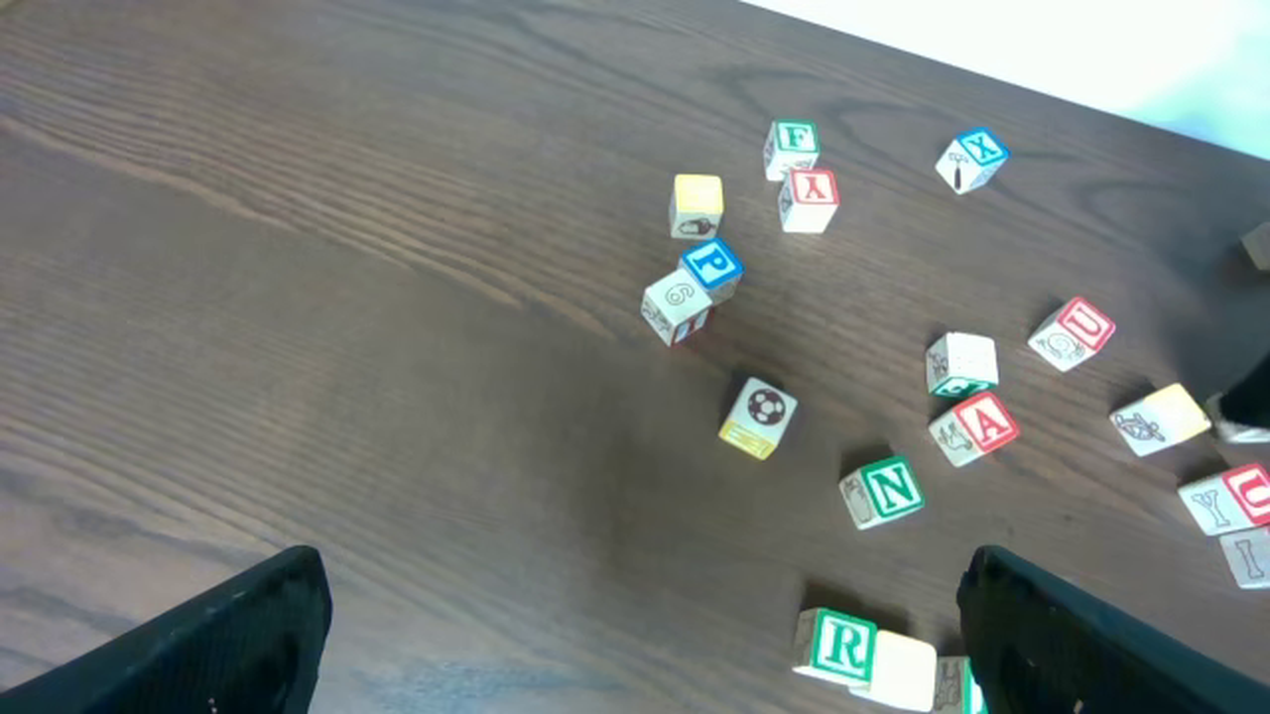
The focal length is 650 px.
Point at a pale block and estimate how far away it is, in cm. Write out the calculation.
Position in the image: (1068, 338)
Edge pixels: (1048, 360), (1098, 310)
Size in pixels = √((1098 − 1048)² + (360 − 310)²) = 71 px
Actual size ≈ 4.2 cm
Depth = focal length × actual size ÷ size in pixels = 650 × 4.2 ÷ 71 = 38.5 cm
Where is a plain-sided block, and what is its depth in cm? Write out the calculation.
Position in the image: (1161, 419)
Edge pixels: (1149, 397), (1172, 445)
Size in pixels = √((1172 − 1149)² + (445 − 397)²) = 53 px
Actual size ≈ 3.1 cm
Depth = focal length × actual size ÷ size in pixels = 650 × 3.1 ÷ 53 = 38.0 cm
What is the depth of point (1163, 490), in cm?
38.9
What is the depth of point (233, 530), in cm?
33.3
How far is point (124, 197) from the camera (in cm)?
41.5
